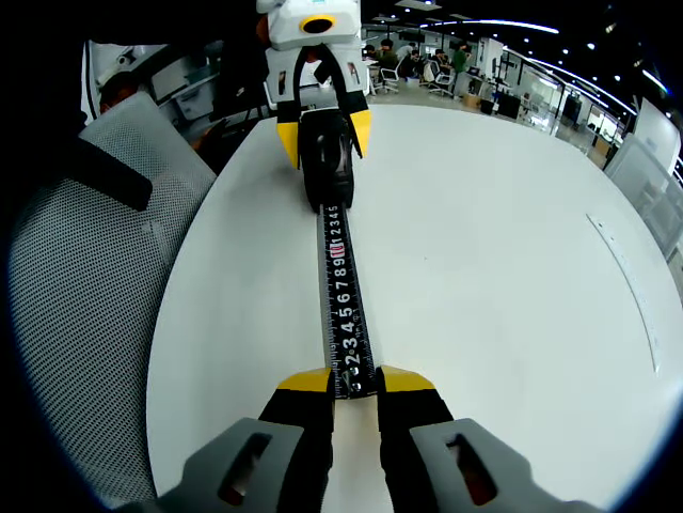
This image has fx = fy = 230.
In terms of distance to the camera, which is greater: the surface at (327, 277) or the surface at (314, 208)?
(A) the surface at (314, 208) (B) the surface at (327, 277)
(A) the surface at (314, 208)
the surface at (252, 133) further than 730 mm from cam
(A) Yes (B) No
(B) No
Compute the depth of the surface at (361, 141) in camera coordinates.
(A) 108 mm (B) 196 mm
(B) 196 mm
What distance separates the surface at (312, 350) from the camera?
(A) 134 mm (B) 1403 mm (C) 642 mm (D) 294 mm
(A) 134 mm
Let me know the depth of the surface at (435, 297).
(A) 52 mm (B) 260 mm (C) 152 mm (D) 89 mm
(C) 152 mm
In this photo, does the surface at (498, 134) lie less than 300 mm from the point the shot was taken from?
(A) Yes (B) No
(B) No
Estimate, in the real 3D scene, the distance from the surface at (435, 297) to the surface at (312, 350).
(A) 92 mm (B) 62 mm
(A) 92 mm
